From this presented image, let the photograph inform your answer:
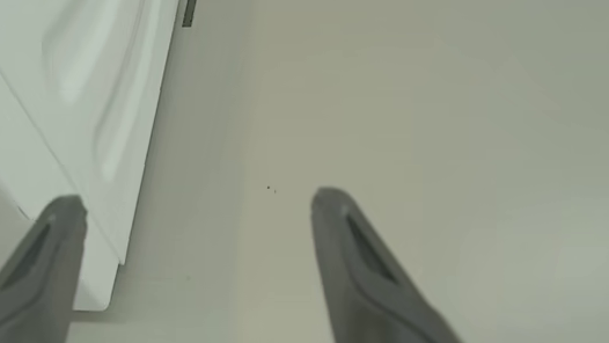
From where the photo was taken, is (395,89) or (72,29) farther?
(395,89)

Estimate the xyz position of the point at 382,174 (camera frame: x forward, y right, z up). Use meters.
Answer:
(0.523, 0.067, -0.002)

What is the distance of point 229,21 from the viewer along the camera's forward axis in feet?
2.118

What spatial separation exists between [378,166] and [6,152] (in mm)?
330

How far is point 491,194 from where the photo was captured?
509 mm

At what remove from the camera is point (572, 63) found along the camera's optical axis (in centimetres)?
58.5

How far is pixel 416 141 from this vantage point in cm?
54.1

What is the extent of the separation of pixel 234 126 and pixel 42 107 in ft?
0.825

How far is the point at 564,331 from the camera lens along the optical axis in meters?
0.443

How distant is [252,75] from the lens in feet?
1.961

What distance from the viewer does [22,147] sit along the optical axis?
1.003 feet

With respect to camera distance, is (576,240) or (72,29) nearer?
(72,29)

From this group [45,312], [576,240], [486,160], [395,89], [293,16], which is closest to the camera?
[45,312]

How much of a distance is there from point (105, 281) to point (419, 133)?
308 millimetres

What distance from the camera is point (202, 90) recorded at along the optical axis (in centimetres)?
59.0

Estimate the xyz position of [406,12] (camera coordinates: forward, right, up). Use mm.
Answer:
(636, 110, 174)

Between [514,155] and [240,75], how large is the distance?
271 millimetres

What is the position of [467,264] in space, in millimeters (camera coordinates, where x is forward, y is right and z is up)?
(473, 123, -71)

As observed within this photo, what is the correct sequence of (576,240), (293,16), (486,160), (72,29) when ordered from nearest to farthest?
1. (72,29)
2. (576,240)
3. (486,160)
4. (293,16)

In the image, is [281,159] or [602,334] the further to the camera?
[281,159]

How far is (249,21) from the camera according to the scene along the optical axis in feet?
2.111

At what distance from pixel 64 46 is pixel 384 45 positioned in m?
0.354

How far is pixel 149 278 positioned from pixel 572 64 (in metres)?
0.443
